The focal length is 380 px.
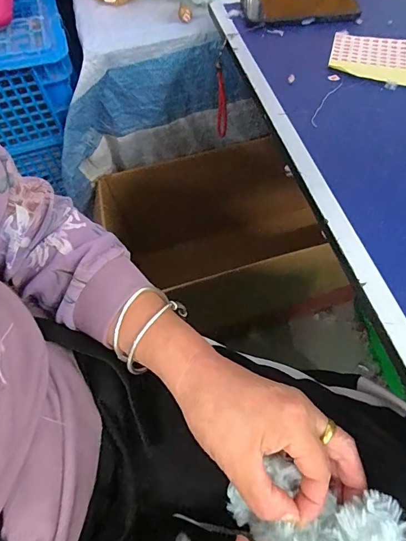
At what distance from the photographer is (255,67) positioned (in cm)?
42.8

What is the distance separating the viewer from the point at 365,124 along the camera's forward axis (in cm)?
39.2

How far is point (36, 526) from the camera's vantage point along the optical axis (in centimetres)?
29.7

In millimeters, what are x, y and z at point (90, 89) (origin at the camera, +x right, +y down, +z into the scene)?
(-172, -285, 568)

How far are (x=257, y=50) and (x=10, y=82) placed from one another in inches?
14.33

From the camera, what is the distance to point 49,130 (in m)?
0.633

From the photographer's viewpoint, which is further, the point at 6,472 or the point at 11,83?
the point at 11,83

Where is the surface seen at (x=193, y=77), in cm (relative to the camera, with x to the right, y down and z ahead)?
(-1.5, -32.4, 59.1)

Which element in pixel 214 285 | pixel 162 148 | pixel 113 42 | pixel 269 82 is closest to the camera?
pixel 269 82

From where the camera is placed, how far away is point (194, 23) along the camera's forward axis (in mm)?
536

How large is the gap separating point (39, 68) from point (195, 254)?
52.5 centimetres

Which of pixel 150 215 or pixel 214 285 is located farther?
pixel 150 215

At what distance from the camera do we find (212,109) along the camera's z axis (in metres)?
0.647

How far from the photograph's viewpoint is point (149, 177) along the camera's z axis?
857mm

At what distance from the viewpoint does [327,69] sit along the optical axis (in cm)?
42.8

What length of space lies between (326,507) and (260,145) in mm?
617

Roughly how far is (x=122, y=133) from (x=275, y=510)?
1.943ft

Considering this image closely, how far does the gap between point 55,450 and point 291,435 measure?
17.6cm

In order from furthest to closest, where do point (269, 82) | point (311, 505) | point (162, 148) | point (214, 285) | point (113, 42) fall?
point (214, 285) → point (162, 148) → point (113, 42) → point (269, 82) → point (311, 505)

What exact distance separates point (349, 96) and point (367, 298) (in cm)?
26.2

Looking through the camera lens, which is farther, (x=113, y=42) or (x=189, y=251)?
(x=189, y=251)

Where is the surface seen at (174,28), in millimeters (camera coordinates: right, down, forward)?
(-43, -375, 539)

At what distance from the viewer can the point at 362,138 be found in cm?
38.9
